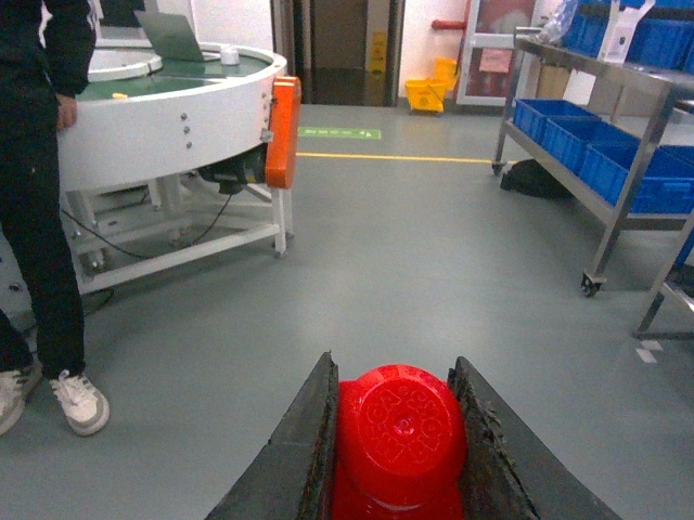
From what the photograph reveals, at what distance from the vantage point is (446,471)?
8.0cm

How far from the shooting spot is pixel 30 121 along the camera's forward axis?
1.023 metres

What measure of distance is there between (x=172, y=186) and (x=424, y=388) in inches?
87.80

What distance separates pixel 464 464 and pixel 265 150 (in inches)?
70.11

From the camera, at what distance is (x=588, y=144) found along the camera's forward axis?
2.043 meters

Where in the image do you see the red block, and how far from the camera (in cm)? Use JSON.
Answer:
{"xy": [401, 428], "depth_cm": 8.1}

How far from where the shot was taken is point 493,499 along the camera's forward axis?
0.235 feet

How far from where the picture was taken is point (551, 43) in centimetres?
245.1

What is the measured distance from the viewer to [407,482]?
0.254 ft

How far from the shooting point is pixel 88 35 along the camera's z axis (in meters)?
1.143

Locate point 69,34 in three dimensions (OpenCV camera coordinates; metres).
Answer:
(-0.715, -0.608, 1.105)

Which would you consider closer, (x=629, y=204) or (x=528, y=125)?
(x=629, y=204)

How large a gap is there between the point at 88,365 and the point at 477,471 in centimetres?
174.0

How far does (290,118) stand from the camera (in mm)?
1710

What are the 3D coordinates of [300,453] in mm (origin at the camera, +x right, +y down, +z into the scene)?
(-8, 29, 68)

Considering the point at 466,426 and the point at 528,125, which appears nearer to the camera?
the point at 466,426

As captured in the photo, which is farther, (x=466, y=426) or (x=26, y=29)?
(x=26, y=29)

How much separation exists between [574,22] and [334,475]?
113.82 inches

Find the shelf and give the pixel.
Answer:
(641,141)
